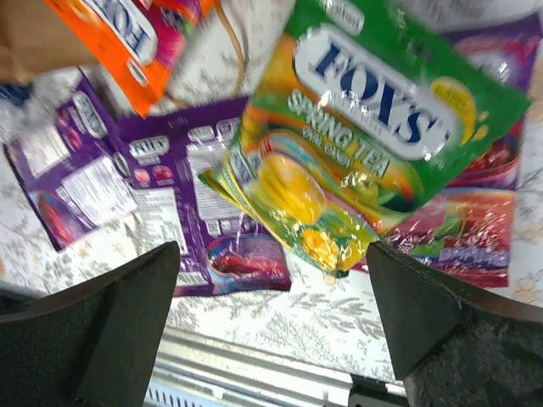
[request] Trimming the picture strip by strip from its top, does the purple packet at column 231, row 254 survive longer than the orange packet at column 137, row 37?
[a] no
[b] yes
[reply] [b] yes
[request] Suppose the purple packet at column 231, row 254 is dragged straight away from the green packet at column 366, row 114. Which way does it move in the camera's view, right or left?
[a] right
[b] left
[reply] [b] left
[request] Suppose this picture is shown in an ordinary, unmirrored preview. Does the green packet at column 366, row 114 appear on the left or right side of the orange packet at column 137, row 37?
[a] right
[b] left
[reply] [a] right
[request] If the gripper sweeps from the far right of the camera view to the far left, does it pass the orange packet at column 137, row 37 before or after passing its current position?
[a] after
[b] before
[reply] [a] after
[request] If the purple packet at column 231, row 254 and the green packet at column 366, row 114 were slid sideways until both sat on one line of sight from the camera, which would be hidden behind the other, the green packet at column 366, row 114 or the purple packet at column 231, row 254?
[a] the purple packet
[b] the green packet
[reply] [a] the purple packet
